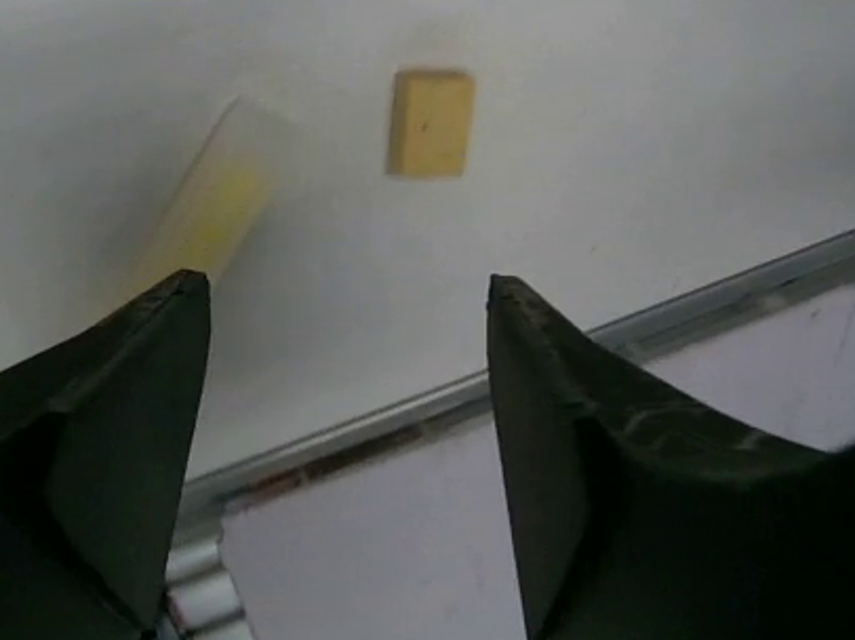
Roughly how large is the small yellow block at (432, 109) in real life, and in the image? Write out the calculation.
Real size ≈ 3.3 cm
Endpoints: (427, 174), (436, 69)
Apparent size = √((436 − 427)² + (174 − 69)²) = 105 px
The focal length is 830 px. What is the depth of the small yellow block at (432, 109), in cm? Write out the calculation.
Distance = focal length × real size ÷ apparent size = 830 × 3.3 ÷ 105 = 26.1 cm
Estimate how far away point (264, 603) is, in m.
0.325
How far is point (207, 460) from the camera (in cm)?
29.5
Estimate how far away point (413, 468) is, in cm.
32.1
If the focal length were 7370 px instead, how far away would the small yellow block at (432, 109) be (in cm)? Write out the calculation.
Distance = focal length × real size ÷ apparent size = 7370 × 3.3 ÷ 105 = 231.6 cm
